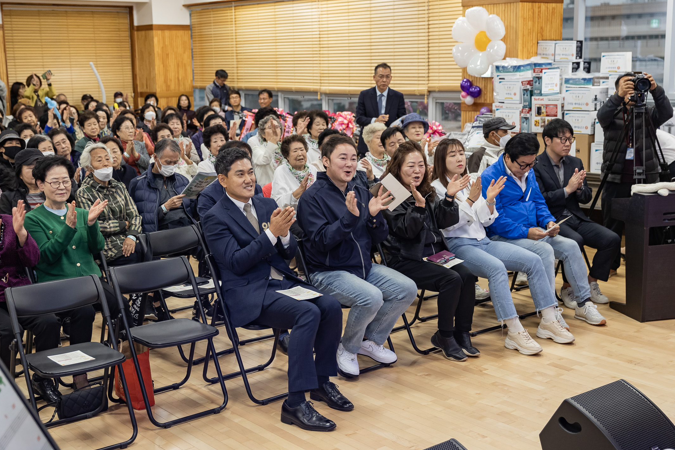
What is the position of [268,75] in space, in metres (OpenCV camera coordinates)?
(-1.12, -2.41, 11.14)

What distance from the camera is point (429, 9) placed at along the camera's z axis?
8.51 meters

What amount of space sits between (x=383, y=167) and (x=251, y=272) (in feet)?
7.55

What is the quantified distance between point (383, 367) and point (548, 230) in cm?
153

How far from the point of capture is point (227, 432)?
326 centimetres

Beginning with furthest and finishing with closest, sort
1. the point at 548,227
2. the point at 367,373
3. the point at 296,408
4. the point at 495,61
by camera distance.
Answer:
the point at 495,61 > the point at 548,227 > the point at 367,373 > the point at 296,408

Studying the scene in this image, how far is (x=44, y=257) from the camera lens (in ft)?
12.2

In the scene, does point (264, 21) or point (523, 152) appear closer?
point (523, 152)

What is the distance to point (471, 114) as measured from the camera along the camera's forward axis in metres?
7.62

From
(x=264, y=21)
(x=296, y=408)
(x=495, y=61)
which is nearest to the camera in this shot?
(x=296, y=408)

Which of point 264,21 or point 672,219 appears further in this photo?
point 264,21

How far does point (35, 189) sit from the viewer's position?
440 cm

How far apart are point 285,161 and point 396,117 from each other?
269 centimetres

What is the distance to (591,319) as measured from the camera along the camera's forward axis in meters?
4.62

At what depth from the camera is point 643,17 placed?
23.3 feet

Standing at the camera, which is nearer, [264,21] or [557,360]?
[557,360]

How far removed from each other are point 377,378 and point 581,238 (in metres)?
1.95

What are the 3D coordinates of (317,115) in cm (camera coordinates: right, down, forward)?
(-18, -98, 615)

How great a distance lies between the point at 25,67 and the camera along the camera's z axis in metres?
11.9

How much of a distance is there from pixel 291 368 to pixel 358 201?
3.45ft

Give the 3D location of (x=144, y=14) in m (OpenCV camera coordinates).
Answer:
(-3.47, -3.80, 12.37)

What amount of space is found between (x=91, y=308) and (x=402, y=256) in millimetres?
1803

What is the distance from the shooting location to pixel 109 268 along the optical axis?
11.7 feet
